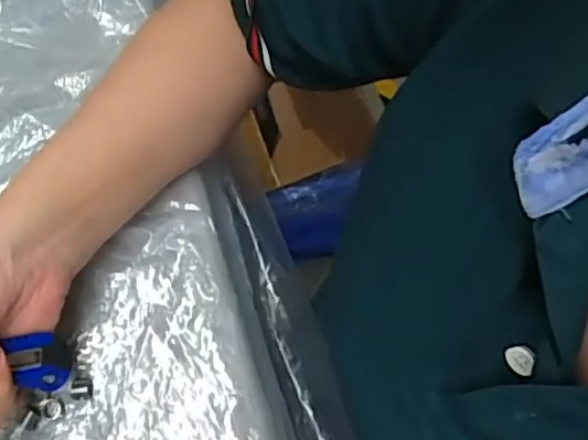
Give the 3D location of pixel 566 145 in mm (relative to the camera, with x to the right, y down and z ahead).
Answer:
(73, -22, 190)

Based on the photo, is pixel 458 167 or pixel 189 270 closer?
pixel 458 167

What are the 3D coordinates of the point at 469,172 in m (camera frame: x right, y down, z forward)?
(0.061, -0.018, 0.243)

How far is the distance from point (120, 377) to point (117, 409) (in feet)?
0.051

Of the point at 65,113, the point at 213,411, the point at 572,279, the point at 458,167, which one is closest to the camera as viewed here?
the point at 572,279

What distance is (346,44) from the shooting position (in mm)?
304

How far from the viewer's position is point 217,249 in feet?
1.134

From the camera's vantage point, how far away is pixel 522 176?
7.90 inches

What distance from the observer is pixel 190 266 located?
340 millimetres

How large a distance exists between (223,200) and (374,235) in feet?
0.347

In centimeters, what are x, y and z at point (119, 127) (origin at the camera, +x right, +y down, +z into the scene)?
(-9.1, -4.8, 31.0)

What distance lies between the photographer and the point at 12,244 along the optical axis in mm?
252

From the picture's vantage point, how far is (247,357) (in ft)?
1.072

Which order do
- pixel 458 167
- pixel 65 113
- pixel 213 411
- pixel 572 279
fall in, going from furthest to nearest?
pixel 65 113, pixel 213 411, pixel 458 167, pixel 572 279

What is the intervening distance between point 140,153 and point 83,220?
0.049m

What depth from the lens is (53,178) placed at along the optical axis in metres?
0.276

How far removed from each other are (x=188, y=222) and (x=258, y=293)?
6.1 cm

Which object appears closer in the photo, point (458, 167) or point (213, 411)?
point (458, 167)

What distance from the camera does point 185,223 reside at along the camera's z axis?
0.350 m

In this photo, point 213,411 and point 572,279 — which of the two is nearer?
point 572,279

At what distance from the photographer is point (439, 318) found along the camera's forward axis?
0.887ft

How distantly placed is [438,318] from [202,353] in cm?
12.0

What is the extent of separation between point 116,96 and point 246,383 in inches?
6.36
